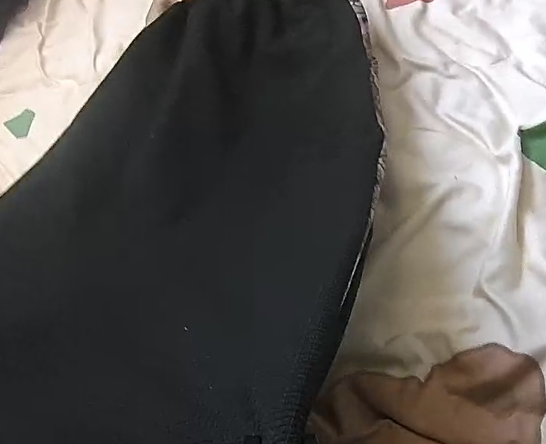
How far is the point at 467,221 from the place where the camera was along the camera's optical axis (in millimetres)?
379

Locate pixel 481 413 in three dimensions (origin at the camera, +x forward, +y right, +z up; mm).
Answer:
(309, 124, -110)

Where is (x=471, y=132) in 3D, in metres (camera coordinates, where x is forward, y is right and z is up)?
(0.419, 0.151, 0.072)

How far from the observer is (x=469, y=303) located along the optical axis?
1.132ft

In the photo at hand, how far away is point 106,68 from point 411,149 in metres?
0.354

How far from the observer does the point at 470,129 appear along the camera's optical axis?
42.1 centimetres

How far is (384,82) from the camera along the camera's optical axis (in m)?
0.472

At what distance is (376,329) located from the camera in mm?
354

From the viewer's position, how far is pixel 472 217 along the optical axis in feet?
1.244

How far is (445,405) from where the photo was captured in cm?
31.7

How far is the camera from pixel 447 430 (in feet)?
1.013

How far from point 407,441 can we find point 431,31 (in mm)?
360

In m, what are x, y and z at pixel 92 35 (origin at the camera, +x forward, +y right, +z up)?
(0.653, -0.218, 0.234)

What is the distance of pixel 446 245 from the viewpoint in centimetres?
37.3
